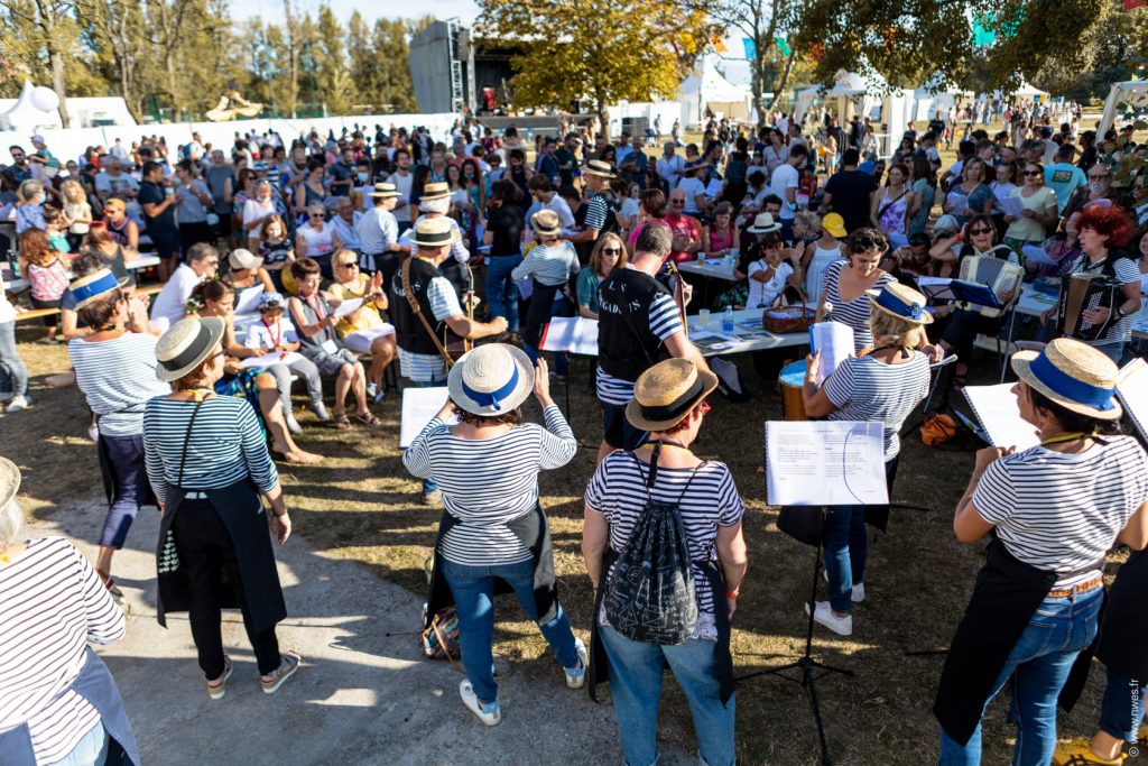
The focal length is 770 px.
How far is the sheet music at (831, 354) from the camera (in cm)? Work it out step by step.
Edge pixels: (821, 321), (821, 382)
Real size ≈ 33.2 cm
Size in pixels = 382 − 321 = 61 px
Distance from the camera = focal length × real size ÷ size in pixels = 770 × 33.2 ÷ 61 = 419.1 cm
